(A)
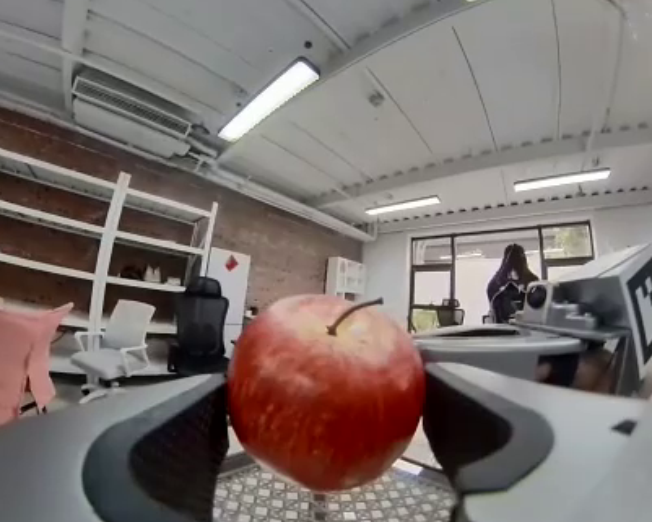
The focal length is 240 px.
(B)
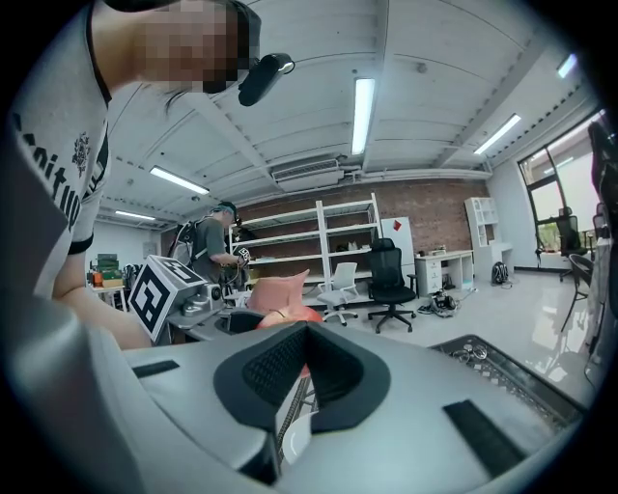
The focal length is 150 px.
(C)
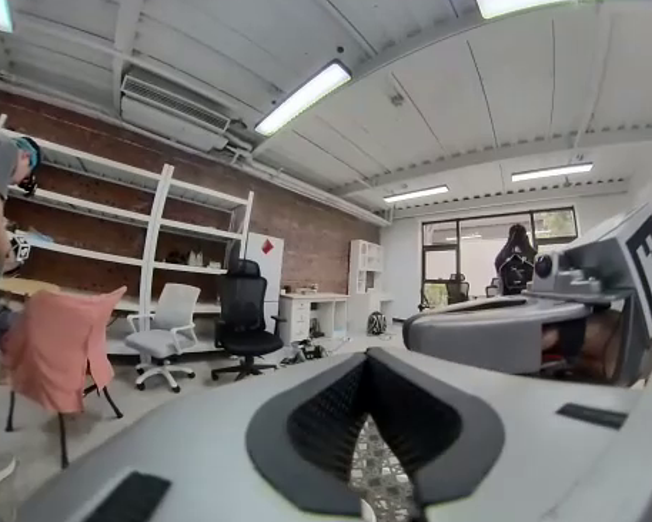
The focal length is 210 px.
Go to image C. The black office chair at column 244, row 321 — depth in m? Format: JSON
{"result_m": 2.01}
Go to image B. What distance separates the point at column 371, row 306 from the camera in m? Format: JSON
{"result_m": 2.22}
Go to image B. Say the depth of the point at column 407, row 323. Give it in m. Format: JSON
{"result_m": 1.37}
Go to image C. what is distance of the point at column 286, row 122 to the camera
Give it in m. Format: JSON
{"result_m": 1.78}
